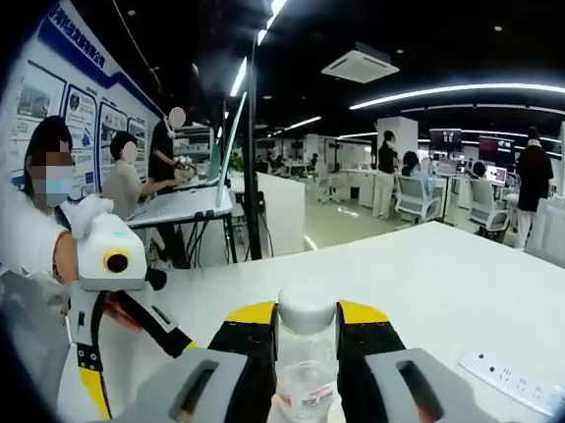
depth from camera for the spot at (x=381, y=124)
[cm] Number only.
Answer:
482.1
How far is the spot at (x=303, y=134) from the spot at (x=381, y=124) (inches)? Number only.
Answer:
86.6
